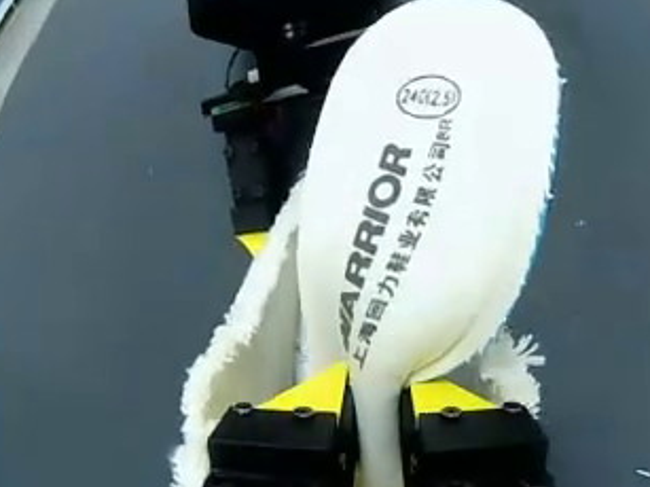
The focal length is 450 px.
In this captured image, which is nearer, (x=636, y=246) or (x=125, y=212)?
(x=636, y=246)

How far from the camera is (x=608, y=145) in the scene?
0.645 ft

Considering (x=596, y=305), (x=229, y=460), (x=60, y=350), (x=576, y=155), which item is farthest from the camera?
(x=60, y=350)

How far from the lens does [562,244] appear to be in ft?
0.624

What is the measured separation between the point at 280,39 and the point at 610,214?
0.563 feet

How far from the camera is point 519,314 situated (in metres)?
0.187

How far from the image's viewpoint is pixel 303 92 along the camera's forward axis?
19.2 cm

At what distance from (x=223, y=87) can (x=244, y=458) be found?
0.256 metres

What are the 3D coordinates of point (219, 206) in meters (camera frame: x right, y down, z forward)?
(-0.061, -0.020, 0.251)

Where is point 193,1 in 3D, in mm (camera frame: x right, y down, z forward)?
(-45, -76, 125)

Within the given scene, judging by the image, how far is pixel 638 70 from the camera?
203 mm

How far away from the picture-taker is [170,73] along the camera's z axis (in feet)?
1.006

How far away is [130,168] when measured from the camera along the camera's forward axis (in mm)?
285

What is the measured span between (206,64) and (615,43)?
0.278 m

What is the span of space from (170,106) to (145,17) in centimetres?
13.5

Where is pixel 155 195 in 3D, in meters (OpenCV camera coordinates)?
(-0.108, -0.028, 0.269)

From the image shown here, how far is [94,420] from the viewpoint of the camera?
23.2cm

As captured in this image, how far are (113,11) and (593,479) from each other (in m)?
0.528

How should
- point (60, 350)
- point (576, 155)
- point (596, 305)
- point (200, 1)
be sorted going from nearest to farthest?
1. point (200, 1)
2. point (596, 305)
3. point (576, 155)
4. point (60, 350)

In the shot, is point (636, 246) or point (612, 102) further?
point (612, 102)

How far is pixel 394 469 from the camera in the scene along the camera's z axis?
99 millimetres

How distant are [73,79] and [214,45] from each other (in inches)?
6.50
